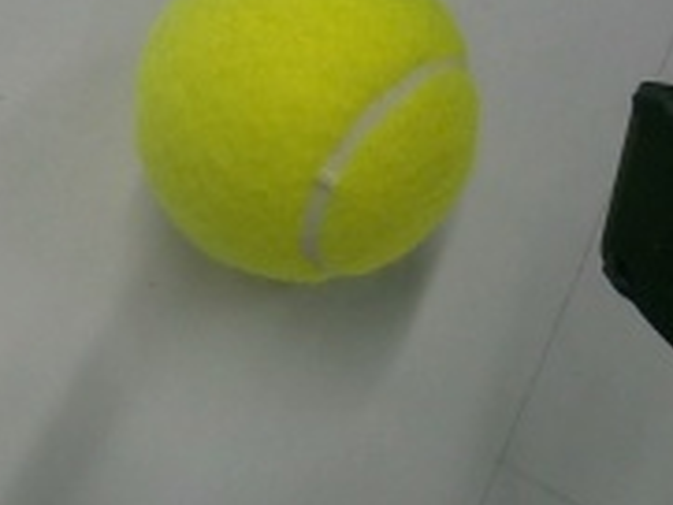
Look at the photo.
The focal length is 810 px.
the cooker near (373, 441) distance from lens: Cooker not visible
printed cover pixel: Not found
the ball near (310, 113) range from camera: 128 millimetres
